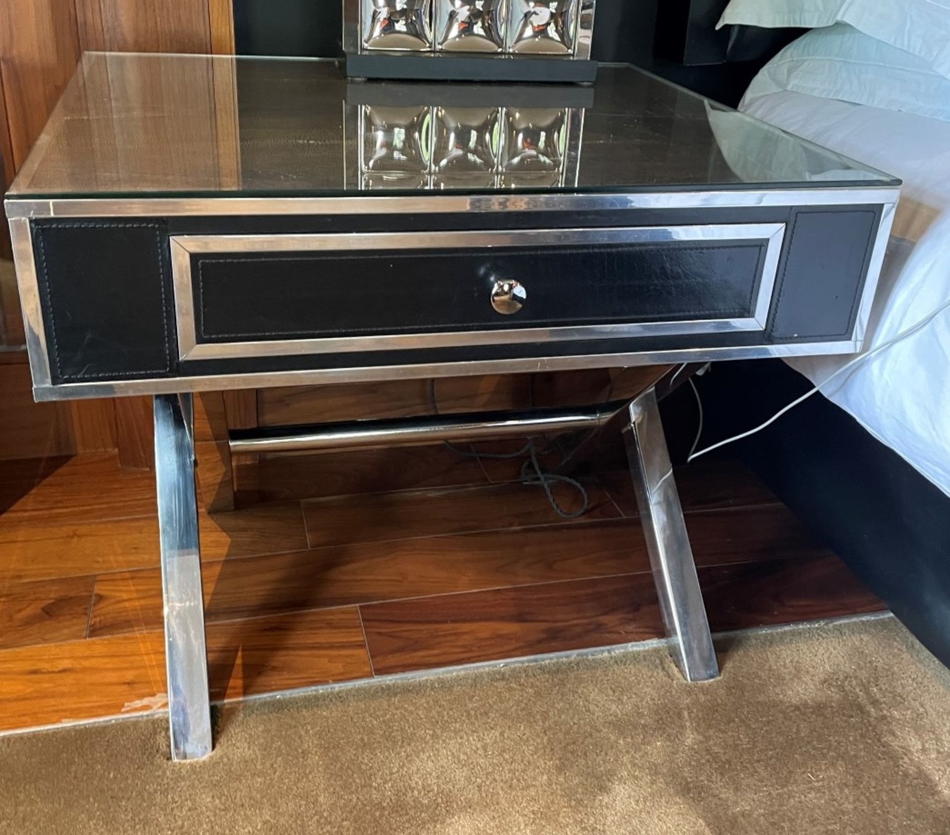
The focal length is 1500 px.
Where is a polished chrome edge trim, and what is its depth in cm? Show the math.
Location: (427, 369)
Edge pixels: (33, 392), (854, 346)
Apparent span = √((854 − 33)² + (392 − 346)²) = 822 px
Actual span ≈ 62.6 cm
Depth = focal length × actual span / apparent span = 1500 × 62.6 / 822 = 114.2 cm
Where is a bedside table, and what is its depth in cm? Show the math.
Location: (418, 266)
Edge pixels: (19, 273), (877, 259)
Apparent span = √((877 − 19)² + (273 − 259)²) = 858 px
Actual span ≈ 65.5 cm
Depth = focal length × actual span / apparent span = 1500 × 65.5 / 858 = 114.5 cm
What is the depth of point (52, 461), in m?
1.616
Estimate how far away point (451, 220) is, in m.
1.097
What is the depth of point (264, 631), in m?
1.377
